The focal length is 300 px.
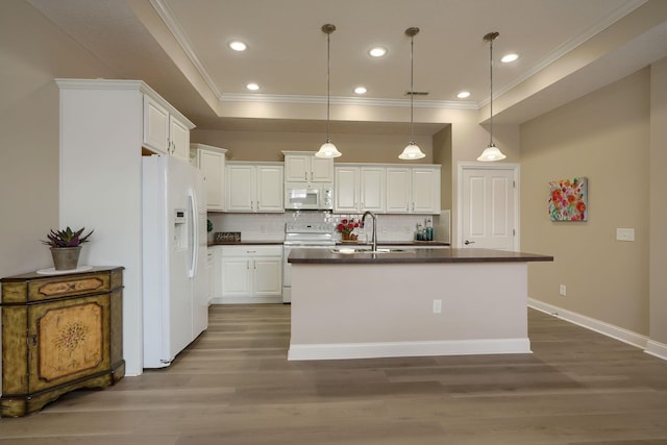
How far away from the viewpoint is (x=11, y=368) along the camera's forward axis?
1.87 metres

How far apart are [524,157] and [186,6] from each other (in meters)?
4.77

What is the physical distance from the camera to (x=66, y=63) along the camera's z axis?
8.19 feet

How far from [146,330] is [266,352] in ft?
3.38

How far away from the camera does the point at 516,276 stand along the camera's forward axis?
2896mm

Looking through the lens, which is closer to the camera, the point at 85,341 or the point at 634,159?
the point at 85,341

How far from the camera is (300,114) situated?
446 cm

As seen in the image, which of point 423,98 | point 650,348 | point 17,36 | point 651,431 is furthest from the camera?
point 423,98

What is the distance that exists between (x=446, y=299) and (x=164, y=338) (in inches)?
98.8

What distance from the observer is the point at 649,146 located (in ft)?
9.58

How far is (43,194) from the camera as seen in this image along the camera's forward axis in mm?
2252

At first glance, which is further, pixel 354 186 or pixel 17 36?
pixel 354 186

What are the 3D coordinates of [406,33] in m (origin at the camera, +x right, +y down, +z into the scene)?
(0.72, -1.85, 2.96)

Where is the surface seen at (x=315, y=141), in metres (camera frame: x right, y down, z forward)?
(-0.32, -1.42, 5.25)

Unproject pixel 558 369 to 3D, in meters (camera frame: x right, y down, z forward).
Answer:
(1.87, 1.22, 2.51)

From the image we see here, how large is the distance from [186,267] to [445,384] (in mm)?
2432

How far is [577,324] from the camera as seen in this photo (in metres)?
3.63

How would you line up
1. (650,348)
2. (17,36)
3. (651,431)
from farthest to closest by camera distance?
(650,348) > (17,36) > (651,431)

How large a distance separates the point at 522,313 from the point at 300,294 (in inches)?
84.4

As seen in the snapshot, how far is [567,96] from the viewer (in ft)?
12.1

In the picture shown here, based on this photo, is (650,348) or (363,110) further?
(363,110)

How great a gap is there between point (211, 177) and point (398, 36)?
3.19 m

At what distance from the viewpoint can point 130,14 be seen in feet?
7.43
